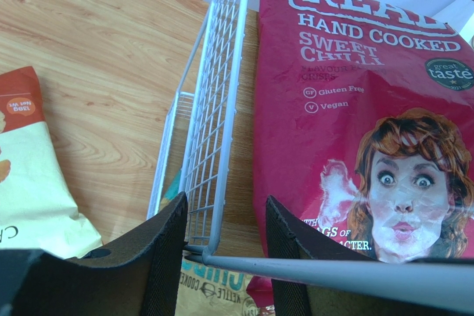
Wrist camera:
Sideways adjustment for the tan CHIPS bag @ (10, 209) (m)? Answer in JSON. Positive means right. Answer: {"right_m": -0.214}
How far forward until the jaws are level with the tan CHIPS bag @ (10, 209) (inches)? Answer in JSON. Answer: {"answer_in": 2.3}
